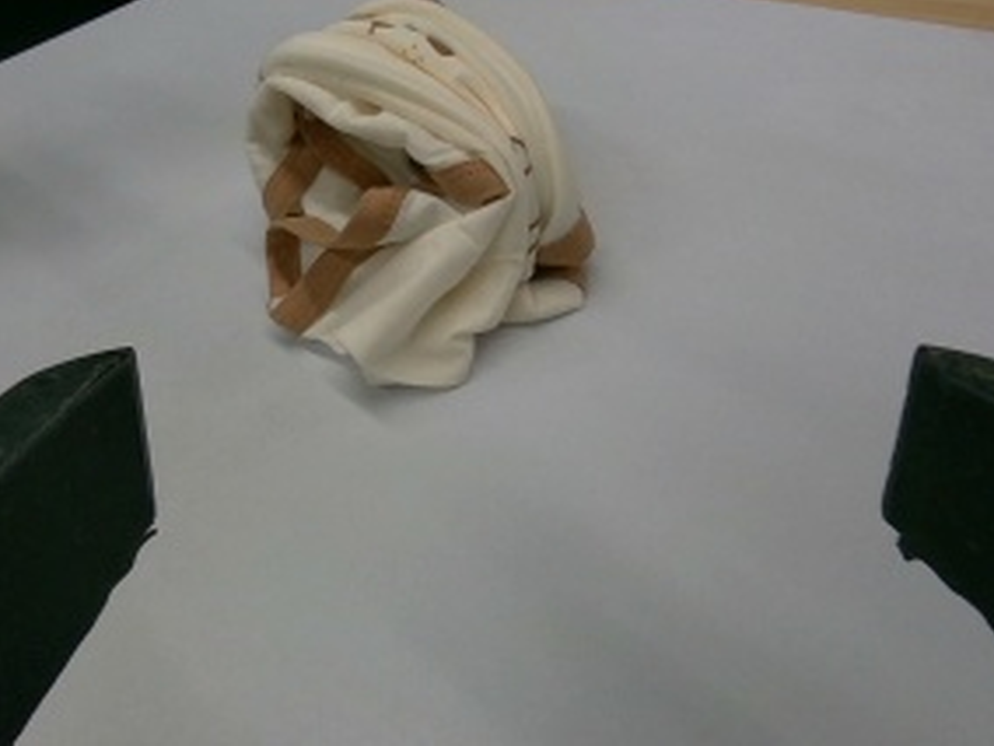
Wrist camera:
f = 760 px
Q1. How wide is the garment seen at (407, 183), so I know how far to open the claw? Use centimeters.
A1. approx. 9.6 cm

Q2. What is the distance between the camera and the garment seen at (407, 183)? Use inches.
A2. approx. 9.1 in

